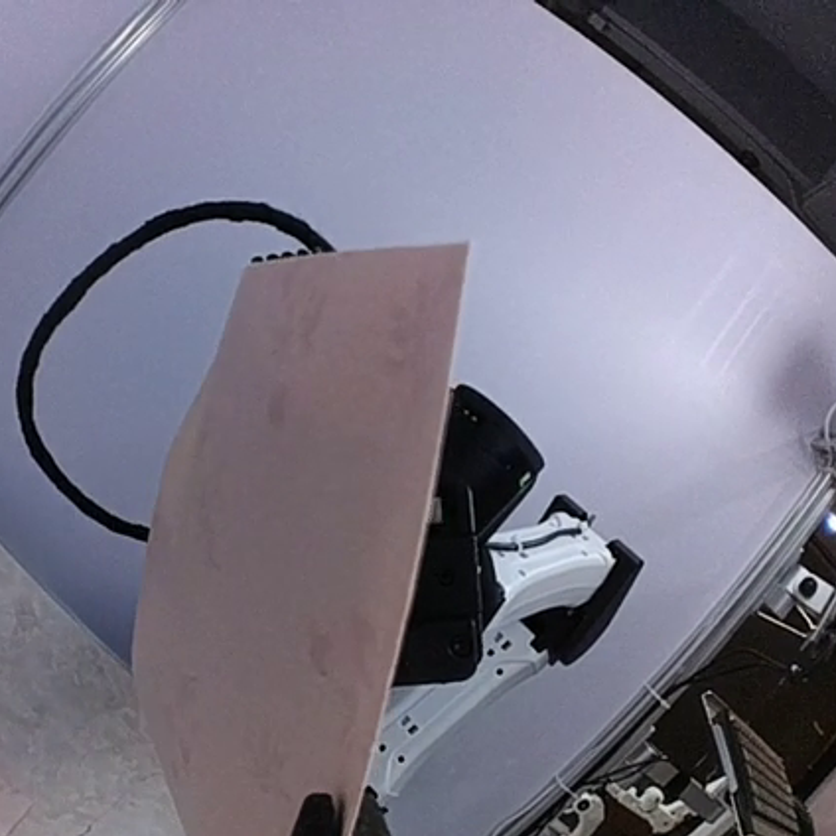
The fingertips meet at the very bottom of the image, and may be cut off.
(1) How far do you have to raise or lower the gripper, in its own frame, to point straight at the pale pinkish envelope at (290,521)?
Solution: Up by 2.8 centimeters.
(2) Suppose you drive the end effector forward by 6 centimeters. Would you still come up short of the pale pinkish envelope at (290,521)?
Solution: No.
